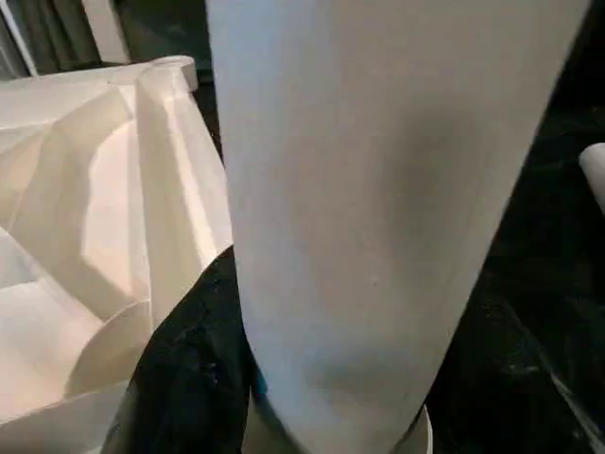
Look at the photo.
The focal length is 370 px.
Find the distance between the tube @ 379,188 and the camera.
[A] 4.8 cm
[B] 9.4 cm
A
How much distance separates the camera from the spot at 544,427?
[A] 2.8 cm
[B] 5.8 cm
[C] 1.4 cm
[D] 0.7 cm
B
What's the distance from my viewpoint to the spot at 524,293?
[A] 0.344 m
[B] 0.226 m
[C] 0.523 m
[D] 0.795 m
B
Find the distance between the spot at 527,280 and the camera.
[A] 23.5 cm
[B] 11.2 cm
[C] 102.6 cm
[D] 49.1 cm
A
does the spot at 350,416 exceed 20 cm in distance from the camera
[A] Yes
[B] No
B
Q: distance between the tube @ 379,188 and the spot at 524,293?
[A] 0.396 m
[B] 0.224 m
B
